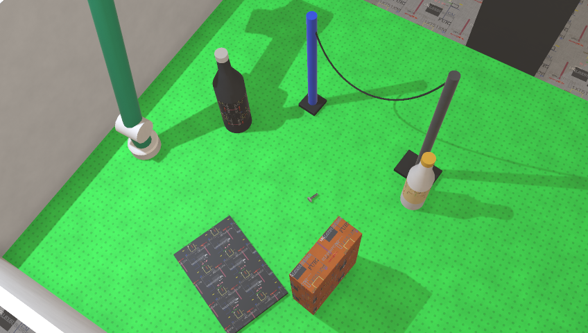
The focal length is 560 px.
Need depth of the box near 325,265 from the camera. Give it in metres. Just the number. 1.13
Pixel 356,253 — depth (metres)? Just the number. 1.25
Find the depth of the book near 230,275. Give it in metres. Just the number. 1.33
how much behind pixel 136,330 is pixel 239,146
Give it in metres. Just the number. 0.20
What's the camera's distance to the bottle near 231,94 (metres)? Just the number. 1.34
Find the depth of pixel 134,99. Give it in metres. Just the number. 1.31
